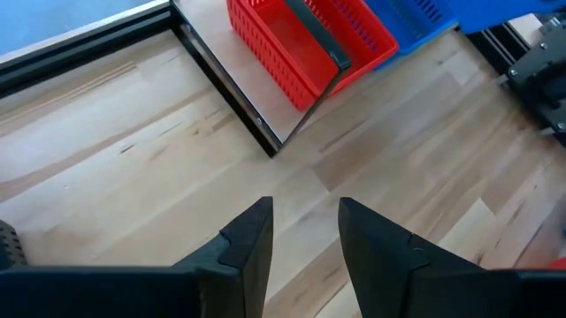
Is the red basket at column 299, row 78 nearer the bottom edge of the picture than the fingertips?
No

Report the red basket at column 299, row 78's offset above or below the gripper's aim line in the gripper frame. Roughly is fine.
Up 0.04 m

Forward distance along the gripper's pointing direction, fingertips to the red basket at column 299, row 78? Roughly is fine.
About 0.17 m

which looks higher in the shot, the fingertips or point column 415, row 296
The fingertips

